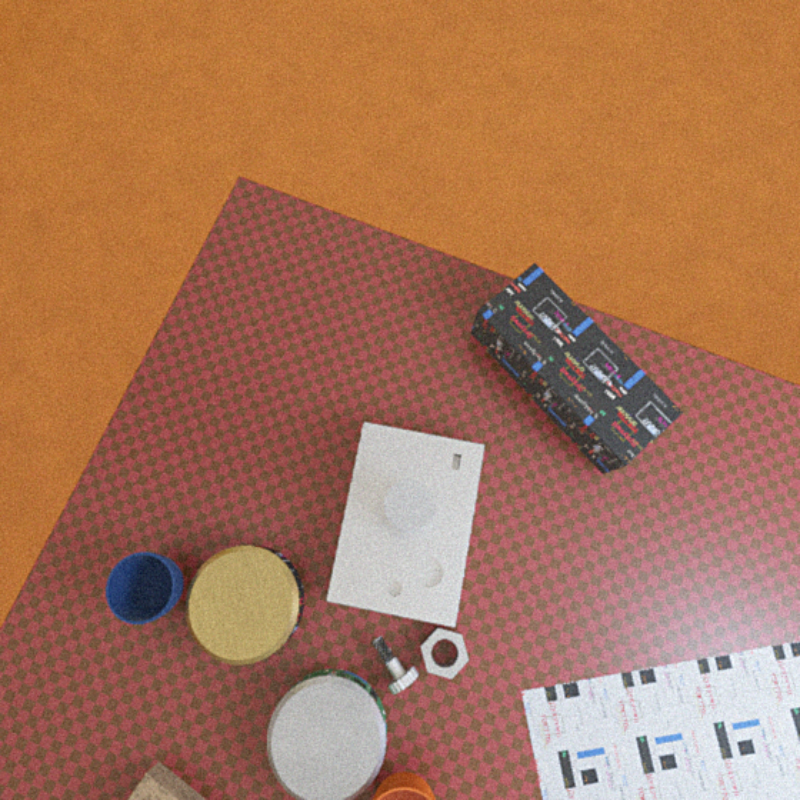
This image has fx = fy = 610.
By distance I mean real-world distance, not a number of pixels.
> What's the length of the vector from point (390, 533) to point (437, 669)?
4.2 in
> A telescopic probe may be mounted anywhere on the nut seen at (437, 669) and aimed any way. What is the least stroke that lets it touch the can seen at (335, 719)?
1.7 in
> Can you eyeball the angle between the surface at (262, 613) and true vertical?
90 deg
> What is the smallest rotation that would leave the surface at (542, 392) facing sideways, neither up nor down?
0 deg
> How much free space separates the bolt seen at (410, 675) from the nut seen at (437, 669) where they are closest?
0.3 in
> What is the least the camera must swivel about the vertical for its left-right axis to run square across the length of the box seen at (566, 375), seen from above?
39 deg
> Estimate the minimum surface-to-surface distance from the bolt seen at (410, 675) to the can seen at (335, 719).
0.4 in
